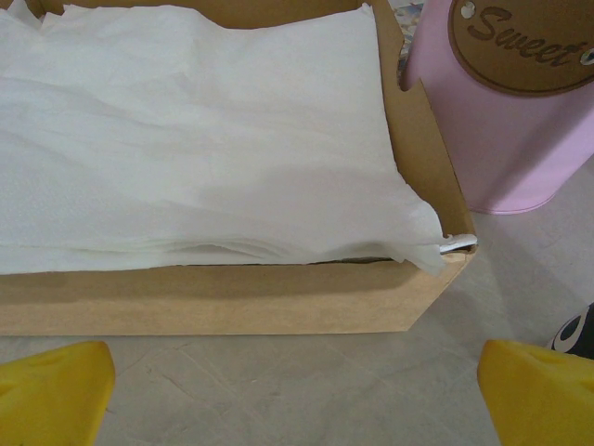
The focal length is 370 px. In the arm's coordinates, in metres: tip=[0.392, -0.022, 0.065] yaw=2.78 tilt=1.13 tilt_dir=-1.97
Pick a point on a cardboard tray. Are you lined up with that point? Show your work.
Cardboard tray: pixel (232, 297)
Where the gripper would land, going straight down: (283, 405)
Error right in the image ≈ -0.018 m
Error up in the image ≈ 0.022 m
Image right, in the arm's axes = (cos(yaw), sin(yaw)) = (cos(2.78), sin(2.78)) = (-0.935, 0.354)
Image up, in the arm's axes = (-sin(yaw), cos(yaw)) = (-0.354, -0.935)
Move = error right · image right + error up · image up = -0.018 · (-0.935, 0.354) + 0.022 · (-0.354, -0.935) = (0.009, -0.027) m
Target = tip + move = (0.392, -0.022) + (0.009, -0.027) = (0.401, -0.049) m
Length of the move = √(0.009² + (-0.027)²) = 0.028 m
Lined up (within 0.02 m)? 0.028 ≥ 0.02, so no
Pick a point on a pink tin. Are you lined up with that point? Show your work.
Pink tin: pixel (510, 111)
Where the gripper would land, going straight down: (283, 405)
Error right in the image ≈ 0.085 m
Error up in the image ≈ 0.092 m
Image right, in the arm's axes = (cos(yaw), sin(yaw)) = (cos(2.78), sin(2.78)) = (-0.935, 0.354)
Image up, in the arm's axes = (-sin(yaw), cos(yaw)) = (-0.354, -0.935)
Move = error right · image right + error up · image up = 0.085 · (-0.935, 0.354) + 0.092 · (-0.354, -0.935) = (-0.112, -0.056) m
Target = tip + move = (0.392, -0.022) + (-0.112, -0.056) = (0.280, -0.078) m
Length of the move = √((-0.112)² + (-0.056)²) = 0.125 m
Lined up (within 0.02 m)? 0.125 ≥ 0.02, so no
